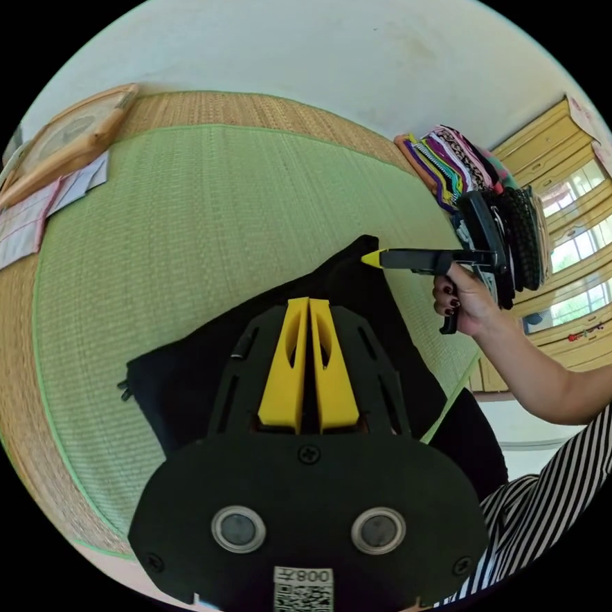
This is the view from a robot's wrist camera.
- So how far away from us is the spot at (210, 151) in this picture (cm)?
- Around 33.1 centimeters.
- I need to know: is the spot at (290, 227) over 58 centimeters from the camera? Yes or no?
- No.
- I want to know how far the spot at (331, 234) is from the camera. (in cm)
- Around 40.6 centimeters.
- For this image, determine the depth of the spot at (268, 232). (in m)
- Around 0.338 meters.
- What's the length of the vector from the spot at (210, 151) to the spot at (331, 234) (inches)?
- Around 13.7 inches.
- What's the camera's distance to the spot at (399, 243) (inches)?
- Around 20.3 inches.
